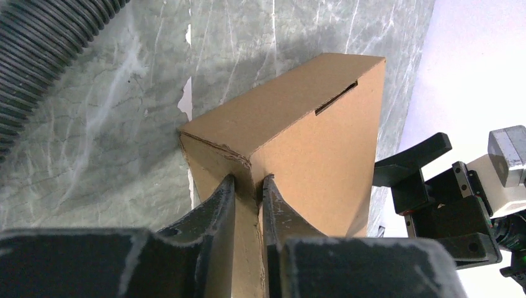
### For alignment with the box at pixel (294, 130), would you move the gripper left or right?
Right

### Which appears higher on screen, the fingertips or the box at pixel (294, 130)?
The box at pixel (294, 130)

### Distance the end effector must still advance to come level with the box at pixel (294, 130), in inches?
Around 0.9 inches

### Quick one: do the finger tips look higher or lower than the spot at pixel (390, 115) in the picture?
Lower

